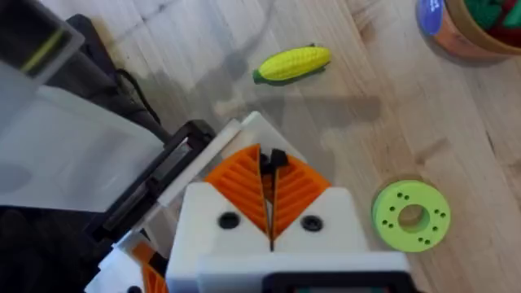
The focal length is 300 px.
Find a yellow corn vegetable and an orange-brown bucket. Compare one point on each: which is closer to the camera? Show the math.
Yellow corn vegetable: pixel (294, 63), depth ≈ 33.2 cm
Orange-brown bucket: pixel (477, 29), depth ≈ 25.5 cm
Compare the depths: 25.5 < 33.2
Answer: orange-brown bucket
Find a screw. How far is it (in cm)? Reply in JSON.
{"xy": [278, 159], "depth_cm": 18.0}
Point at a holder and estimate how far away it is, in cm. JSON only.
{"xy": [247, 129], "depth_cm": 19.7}
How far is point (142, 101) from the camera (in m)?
0.376
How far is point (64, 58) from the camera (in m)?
0.104
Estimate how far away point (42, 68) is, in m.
0.101
